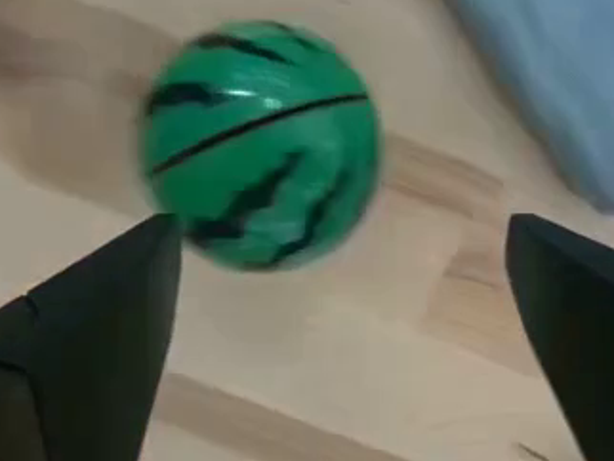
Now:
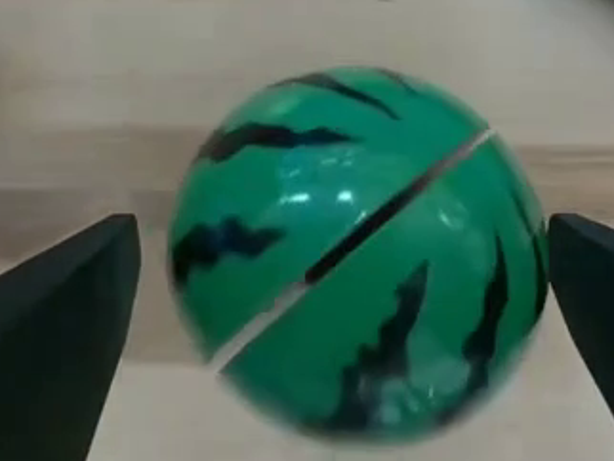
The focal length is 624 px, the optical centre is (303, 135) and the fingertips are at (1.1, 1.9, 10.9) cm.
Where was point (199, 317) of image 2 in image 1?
[157, 134]
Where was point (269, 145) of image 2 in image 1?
[238, 49]
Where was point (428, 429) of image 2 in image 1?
[264, 261]
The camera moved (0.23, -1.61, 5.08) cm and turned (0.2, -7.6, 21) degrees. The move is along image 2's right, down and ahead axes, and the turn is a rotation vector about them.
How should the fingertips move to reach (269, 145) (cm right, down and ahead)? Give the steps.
In image 1: (238, 49)
Lens distortion: small
With the camera's turn undone = (238, 49) rotated by (-0.2, 7.6, -21) degrees = (293, 66)
Parallax in y = 66 - 145 = -79 px
Pixels from centre = 66 - 135 = -69 px
Depth = (focal length * move down - pixels from centre * move ahead) / parallax = (624 * (-1.61) - (-69) * 5.08) / (-79) = (-1004.64 - (-350.52)) / (-79) = -654.12 / (-79) = 8.3 cm
Right of the camera = (x - centre x) * depth / focal length = (269 - 303) * 8.3 / 624 = -0.5 cm
Down from the camera = (y - centre y) * depth / focal length = (145 - 135) * 8.3 / 624 = 0.1 cm
Offset = (right, down, depth) - fingertips = (-0.5, 0.1, 8.3) - (1.1, 1.9, 10.9) = (-1.6, -1.8, -2.6) cm
Between the fingers? no
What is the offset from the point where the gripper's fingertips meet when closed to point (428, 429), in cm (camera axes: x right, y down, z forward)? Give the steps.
In image 1: (264, 261)
Lens distortion: small
With the camera's turn undone = (264, 261) rotated by (-0.2, 7.6, -21) degrees = (394, 254)
Parallax in y = 254 - 429 = -175 px
Pixels from centre = 254 - 135 = 119 px
Depth = (focal length * move down - pixels from centre * move ahead) / parallax = (624 * (-1.61) - 119 * 5.08) / (-175) = (-1004.64 - 604.52) / (-175) = -1609.16 / (-175) = 9.2 cm
Right of the camera = (x - centre x) * depth / focal length = (428 - 303) * 9.2 / 624 = 1.8 cm
Down from the camera = (y - centre y) * depth / focal length = (429 - 135) * 9.2 / 624 = 4.3 cm
Offset = (right, down, depth) - fingertips = (1.8, 4.3, 9.2) - (1.1, 1.9, 10.9) = (0.7, 2.4, -1.7) cm
Between the fingers? maybe
